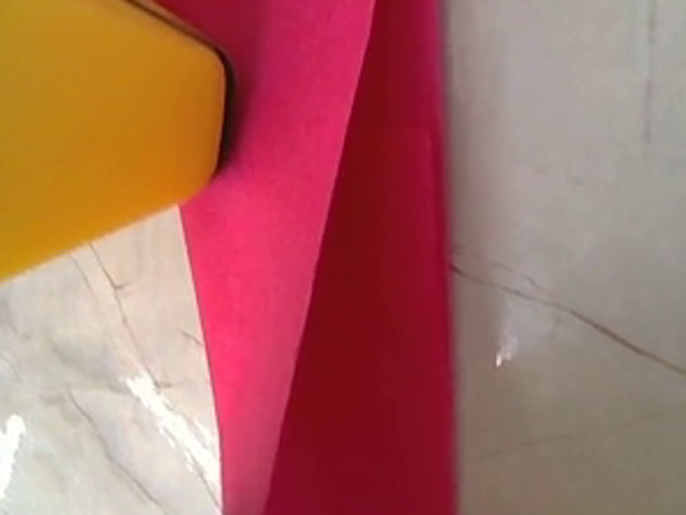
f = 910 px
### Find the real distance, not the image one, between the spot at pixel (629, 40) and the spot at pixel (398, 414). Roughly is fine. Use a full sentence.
The vector from the spot at pixel (629, 40) to the spot at pixel (398, 414) has a length of 42 mm.

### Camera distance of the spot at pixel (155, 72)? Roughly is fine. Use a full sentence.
As far as I can tell, the spot at pixel (155, 72) is 86 mm from the camera.

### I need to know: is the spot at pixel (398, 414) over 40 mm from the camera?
yes

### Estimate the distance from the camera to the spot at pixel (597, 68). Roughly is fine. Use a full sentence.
From where the picture was taken, the spot at pixel (597, 68) is about 78 mm away.

